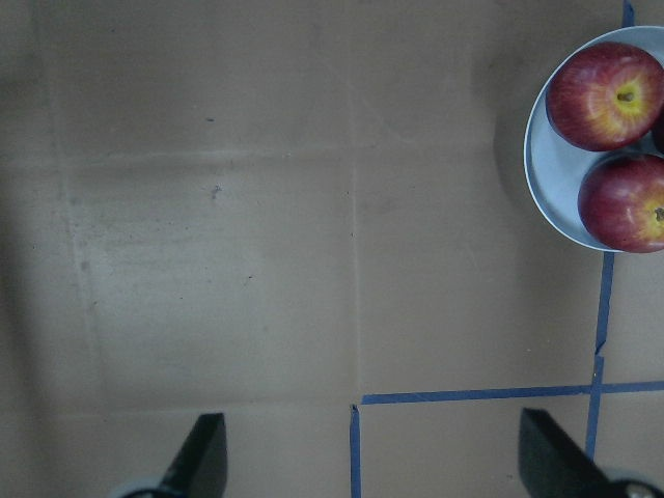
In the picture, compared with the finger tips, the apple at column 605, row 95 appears higher.
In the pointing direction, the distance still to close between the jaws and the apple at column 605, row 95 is 7.5in.
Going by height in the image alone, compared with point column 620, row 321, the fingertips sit lower.
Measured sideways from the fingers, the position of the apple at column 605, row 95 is 6.9in right.
